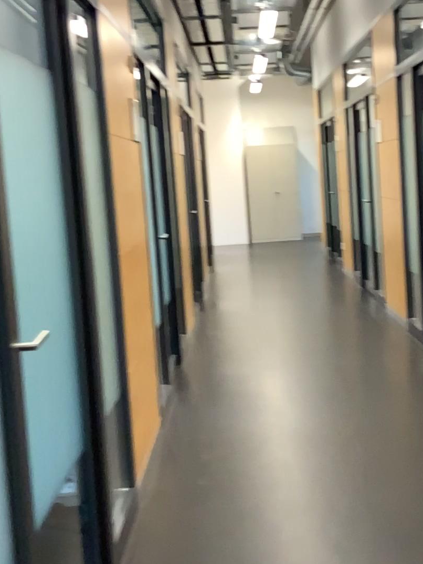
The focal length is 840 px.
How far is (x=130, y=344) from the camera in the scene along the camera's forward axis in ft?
12.4

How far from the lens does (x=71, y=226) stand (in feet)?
8.82

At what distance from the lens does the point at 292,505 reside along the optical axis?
3438mm

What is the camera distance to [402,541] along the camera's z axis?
9.94 feet

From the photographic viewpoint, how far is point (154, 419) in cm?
432

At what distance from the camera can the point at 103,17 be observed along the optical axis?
3477 mm

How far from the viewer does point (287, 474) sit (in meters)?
3.79

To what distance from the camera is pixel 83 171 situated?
3.03 metres
